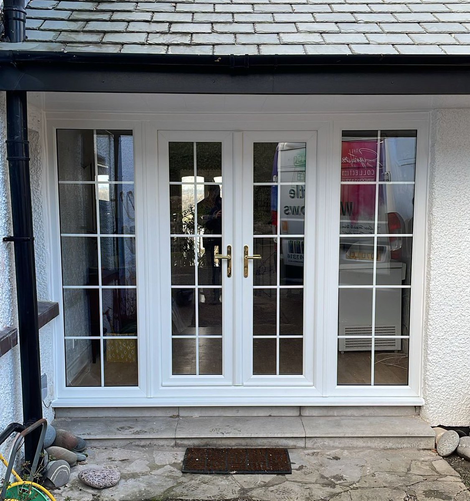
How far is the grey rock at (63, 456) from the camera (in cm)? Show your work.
Edge pixels: (45, 449), (76, 460)
Real size: about 27.1 cm
Size in the image = sqrt((76 - 45)^2 + (460 - 449)^2) = 33 px
Focal length: about 450 px
Depth = focal length * real size / size in the image = 450 * 27.1 / 33 = 369.5 cm
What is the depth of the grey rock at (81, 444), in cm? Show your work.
Edge pixels: (81, 437), (77, 452)
Real size: about 13.3 cm
Size in the image = sqrt((81 - 77)^2 + (452 - 437)^2) = 16 px
Depth = focal length * real size / size in the image = 450 * 13.3 / 16 = 374.1 cm
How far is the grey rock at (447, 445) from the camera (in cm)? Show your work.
Edge pixels: (447, 430), (447, 456)
Real size: about 23.8 cm
Size in the image = 456 - 430 = 26 px
Depth = focal length * real size / size in the image = 450 * 23.8 / 26 = 411.9 cm
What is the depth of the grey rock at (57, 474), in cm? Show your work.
Edge pixels: (58, 460), (58, 488)
Real size: about 22.5 cm
Size in the image = 488 - 460 = 28 px
Depth = focal length * real size / size in the image = 450 * 22.5 / 28 = 361.6 cm
